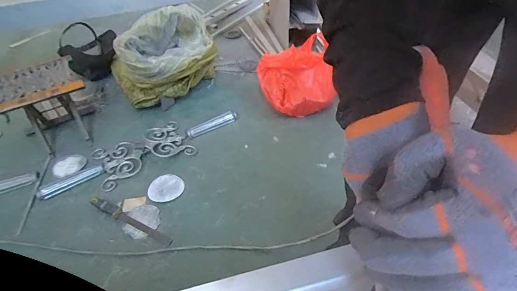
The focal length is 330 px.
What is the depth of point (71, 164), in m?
1.16
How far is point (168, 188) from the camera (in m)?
1.07
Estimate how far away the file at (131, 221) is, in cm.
98.3
